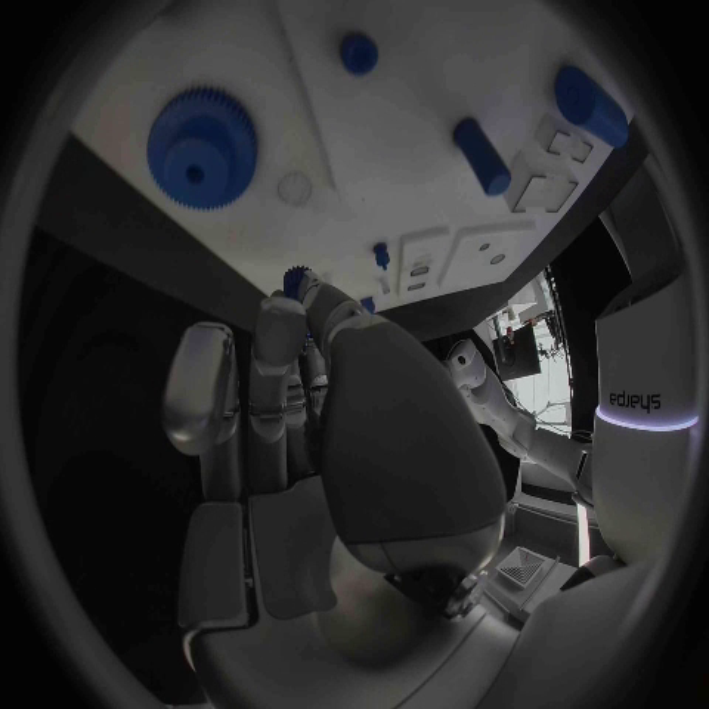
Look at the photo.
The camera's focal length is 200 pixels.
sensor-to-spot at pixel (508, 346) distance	1399mm
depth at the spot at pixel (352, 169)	101mm
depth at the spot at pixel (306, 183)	113mm
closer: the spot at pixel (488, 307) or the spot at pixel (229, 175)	The spot at pixel (229, 175)
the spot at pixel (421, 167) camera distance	99mm
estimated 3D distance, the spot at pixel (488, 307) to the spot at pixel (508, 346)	1392mm
